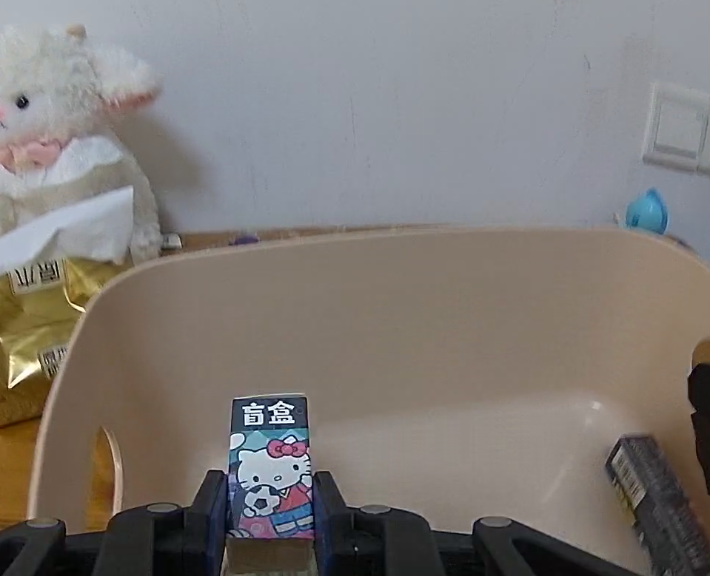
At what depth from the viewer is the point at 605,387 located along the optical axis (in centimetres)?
30.8

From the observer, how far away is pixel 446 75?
0.47m

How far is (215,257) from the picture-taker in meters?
0.22

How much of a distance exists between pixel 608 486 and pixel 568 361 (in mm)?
75

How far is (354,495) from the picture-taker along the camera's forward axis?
26.0cm

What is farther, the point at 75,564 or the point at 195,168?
the point at 195,168

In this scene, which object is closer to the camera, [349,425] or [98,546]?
[98,546]

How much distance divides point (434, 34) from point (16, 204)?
0.37 metres

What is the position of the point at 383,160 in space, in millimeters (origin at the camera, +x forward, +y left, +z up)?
(507, -28, 118)

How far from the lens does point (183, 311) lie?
22.8 centimetres

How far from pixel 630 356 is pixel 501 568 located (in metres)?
0.26

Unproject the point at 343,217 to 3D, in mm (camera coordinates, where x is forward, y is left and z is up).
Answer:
(530, 10, 67)

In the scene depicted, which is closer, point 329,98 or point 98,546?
point 98,546

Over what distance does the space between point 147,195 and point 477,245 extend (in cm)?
29.3

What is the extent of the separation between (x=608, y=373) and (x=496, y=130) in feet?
0.93

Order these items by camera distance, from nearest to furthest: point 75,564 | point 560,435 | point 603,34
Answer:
point 75,564, point 560,435, point 603,34

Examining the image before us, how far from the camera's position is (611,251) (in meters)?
0.28

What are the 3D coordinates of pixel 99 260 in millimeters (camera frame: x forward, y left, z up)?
(312, 154, 19)

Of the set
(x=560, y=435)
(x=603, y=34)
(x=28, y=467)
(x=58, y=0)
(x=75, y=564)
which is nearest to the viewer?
(x=75, y=564)

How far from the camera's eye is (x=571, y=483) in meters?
0.27

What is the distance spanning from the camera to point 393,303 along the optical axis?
0.26 m

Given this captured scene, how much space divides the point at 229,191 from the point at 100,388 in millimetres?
340

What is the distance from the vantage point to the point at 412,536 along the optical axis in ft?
0.30
